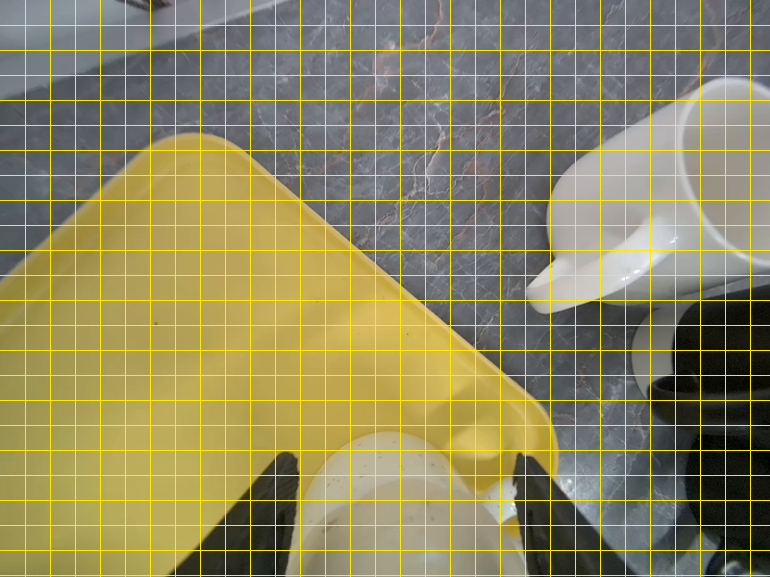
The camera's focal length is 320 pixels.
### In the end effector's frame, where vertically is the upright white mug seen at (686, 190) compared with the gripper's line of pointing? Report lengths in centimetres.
up by 6.2 cm

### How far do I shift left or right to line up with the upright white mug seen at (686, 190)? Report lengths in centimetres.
right by 10.9 cm

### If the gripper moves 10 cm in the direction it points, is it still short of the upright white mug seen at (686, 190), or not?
nope

